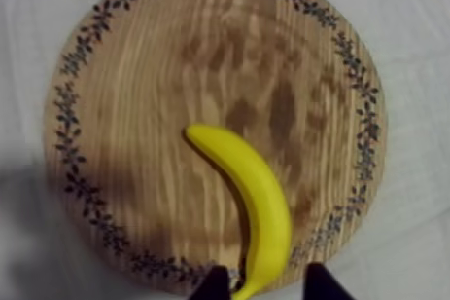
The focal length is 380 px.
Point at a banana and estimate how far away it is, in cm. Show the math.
Location: (248, 202)
Opposite edges: (225, 128), (269, 284)
Span in pixels = sqrt((269 - 225)**2 + (284 - 128)**2) = 162 px
True span ~ 14.6 cm
Depth = focal length * true span / span in pixels = 380 * 14.6 / 162 = 34.2 cm
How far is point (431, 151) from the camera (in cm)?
39.7
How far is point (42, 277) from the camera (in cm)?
29.9
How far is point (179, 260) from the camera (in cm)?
33.3
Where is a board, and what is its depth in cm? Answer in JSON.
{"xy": [156, 94], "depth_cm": 34.0}
